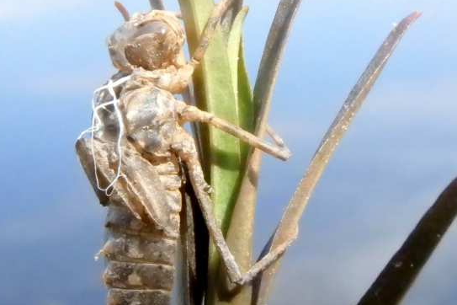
The distance of point 170,156 from the narrow grass blade at pixel 330,148 is about 12 mm.
From where the picture was taken, the narrow grass blade at pixel 330,148 is about 49 mm away.
Looking through the camera, point 155,262 is about 52 mm away.
The segment joining point 231,285 and point 141,296 has a length of 7 mm.
From the look of it, point 141,296 is 52 mm from the camera.
The distance from the camera to point 231,285 is 50 mm.
Point 170,156 sits 55 mm from the camera.
